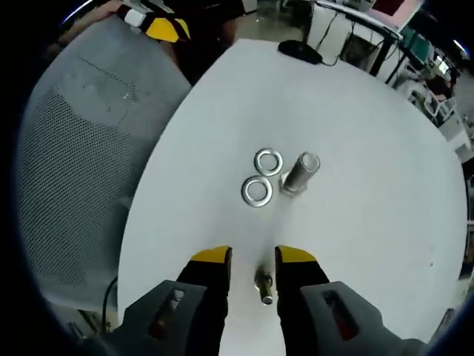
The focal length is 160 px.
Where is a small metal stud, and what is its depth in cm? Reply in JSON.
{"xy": [264, 286], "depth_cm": 11.6}
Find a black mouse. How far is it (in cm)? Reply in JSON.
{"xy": [299, 50], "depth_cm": 25.8}
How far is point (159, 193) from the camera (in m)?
0.18
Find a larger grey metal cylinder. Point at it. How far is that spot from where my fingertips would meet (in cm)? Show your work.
Where the fingertips would meet: pixel (260, 241), depth ≈ 12.8 cm
Larger grey metal cylinder: pixel (300, 173), depth ≈ 12.8 cm
Forward = object depth − fingertip depth = 12.8 − 12.8 = 0.0 cm
Right of the fingertips ≈ 3.3 cm
Down from the fingertips ≈ -5.9 cm
Distance = √(forward² + right² + down²) = √(0.0² + 3.3² + (-5.9)²) = 6.8 cm
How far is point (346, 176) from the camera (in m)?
0.18
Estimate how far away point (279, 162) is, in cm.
19.1
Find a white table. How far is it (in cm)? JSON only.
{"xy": [370, 148], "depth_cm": 19.8}
